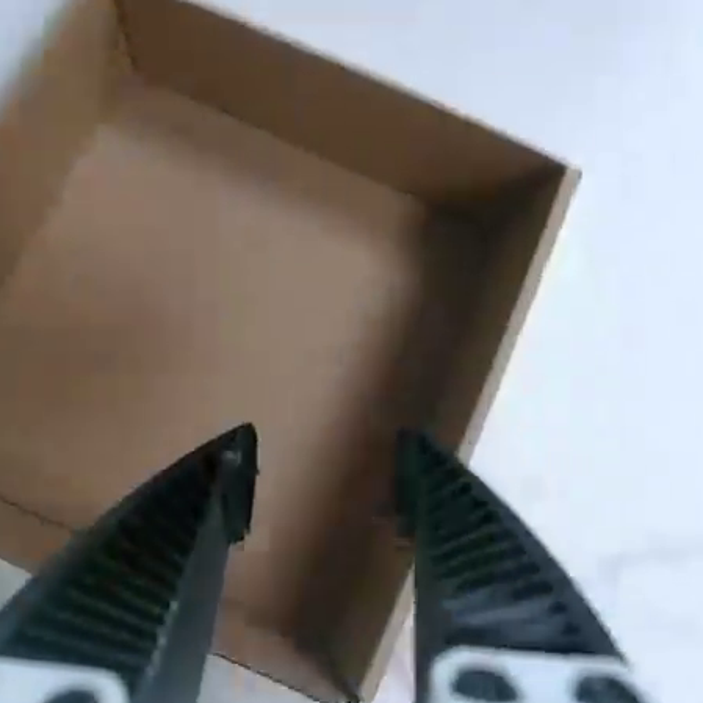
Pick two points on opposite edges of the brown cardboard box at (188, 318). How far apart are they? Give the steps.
True span ≈ 15.4 cm
Endpoints: (105, 506), (308, 52)
Span in the image = √((308 − 105)² + (506 − 52)²) = 497 px
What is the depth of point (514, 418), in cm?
23.9
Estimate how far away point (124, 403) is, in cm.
23.0
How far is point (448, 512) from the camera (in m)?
0.11
